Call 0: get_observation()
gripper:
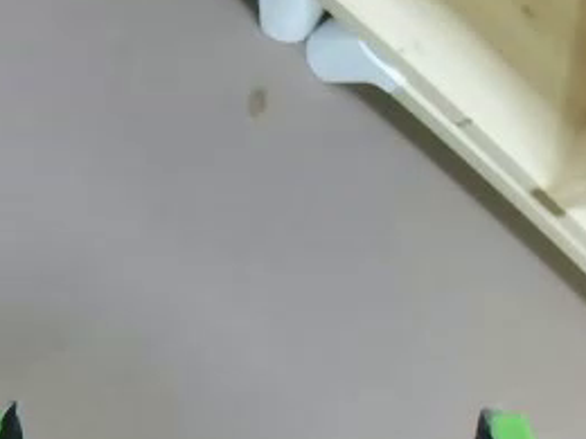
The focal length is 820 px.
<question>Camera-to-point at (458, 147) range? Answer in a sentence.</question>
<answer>It's roughly 43.8 cm from the lens.</answer>
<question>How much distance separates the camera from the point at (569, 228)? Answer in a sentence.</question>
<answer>The depth is 43.3 cm.</answer>
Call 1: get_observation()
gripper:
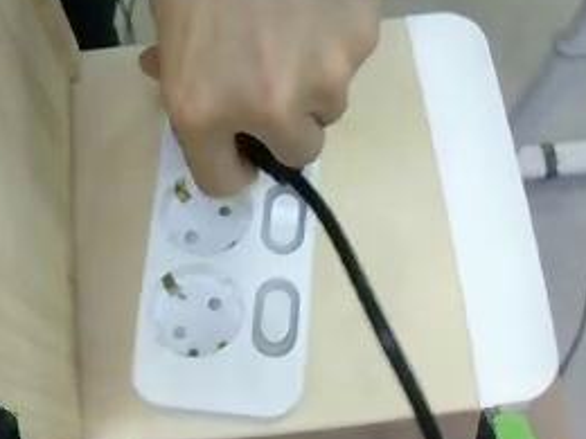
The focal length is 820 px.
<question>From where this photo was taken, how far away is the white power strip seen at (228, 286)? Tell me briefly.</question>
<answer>Maybe 32.9 cm.</answer>
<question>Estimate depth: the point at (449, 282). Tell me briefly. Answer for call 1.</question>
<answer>Roughly 37.1 cm.</answer>
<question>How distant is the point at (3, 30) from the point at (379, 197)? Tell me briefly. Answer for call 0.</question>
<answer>Roughly 22.8 cm in a straight line.</answer>
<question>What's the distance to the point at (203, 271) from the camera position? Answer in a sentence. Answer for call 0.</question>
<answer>I'd estimate 42.8 cm.</answer>
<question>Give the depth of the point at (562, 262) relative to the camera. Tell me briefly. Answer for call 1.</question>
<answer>Roughly 136.3 cm from the viewpoint.</answer>
